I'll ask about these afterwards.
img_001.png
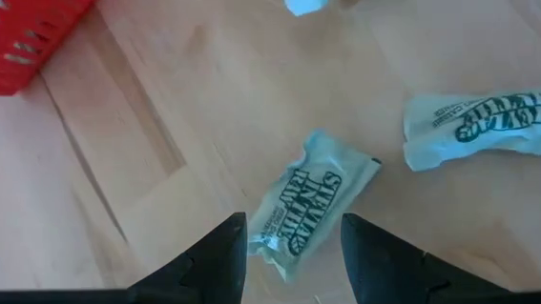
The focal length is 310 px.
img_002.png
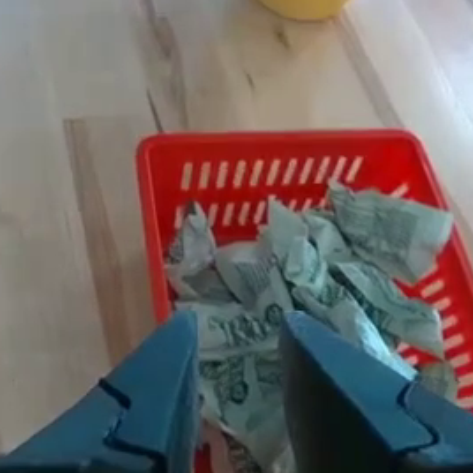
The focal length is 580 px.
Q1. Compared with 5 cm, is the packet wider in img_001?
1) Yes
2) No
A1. 2

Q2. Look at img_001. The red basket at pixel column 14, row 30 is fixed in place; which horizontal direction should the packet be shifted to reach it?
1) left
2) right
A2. 1

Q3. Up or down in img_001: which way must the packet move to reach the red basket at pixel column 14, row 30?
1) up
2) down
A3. 1

